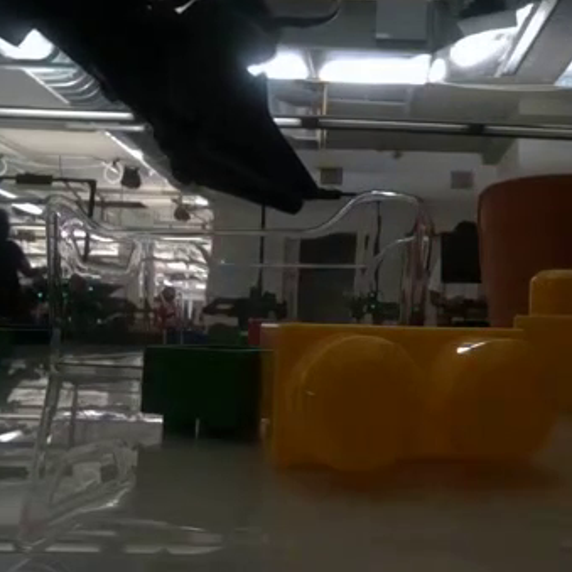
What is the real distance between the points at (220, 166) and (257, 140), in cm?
6.2
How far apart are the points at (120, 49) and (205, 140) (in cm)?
7.9
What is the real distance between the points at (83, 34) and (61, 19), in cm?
1.5
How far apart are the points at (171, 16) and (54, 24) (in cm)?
6.6
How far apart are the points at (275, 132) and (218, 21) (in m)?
0.08
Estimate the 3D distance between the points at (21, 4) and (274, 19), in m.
0.15
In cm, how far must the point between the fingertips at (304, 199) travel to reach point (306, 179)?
2.7
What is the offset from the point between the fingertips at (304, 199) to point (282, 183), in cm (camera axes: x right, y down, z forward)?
-1.0, -0.6, -3.3
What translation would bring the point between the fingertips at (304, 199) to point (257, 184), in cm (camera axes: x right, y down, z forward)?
-3.5, -1.2, 1.4
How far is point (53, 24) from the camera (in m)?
0.32
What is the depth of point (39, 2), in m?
0.32
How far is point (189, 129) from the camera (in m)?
0.35
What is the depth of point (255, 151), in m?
0.33
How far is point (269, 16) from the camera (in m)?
0.35
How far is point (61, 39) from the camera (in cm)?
32.7
